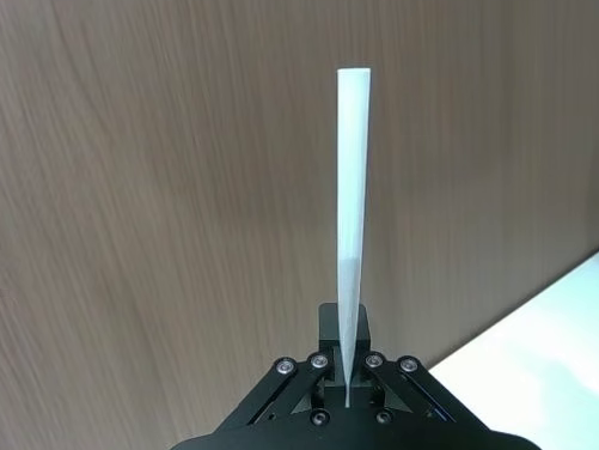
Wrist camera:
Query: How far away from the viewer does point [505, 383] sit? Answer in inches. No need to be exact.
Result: 18
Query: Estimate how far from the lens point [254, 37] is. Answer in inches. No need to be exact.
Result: 12
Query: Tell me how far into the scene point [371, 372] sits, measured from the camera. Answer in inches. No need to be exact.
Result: 6
